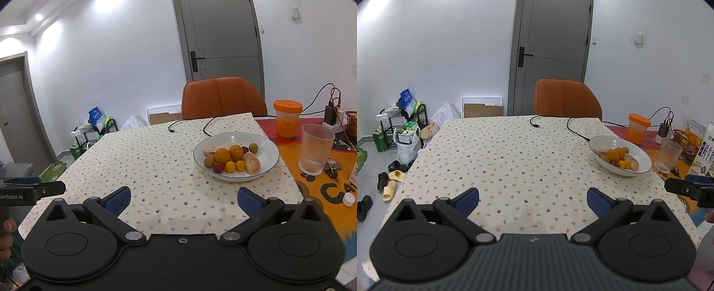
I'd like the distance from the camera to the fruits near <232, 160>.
around 390 mm
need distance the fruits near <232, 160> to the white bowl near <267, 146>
around 105 mm
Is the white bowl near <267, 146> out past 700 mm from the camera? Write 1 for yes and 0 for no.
0
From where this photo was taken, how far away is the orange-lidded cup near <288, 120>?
around 447 mm
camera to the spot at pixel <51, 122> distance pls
around 2171 mm
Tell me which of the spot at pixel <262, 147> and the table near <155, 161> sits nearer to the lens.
the spot at pixel <262, 147>
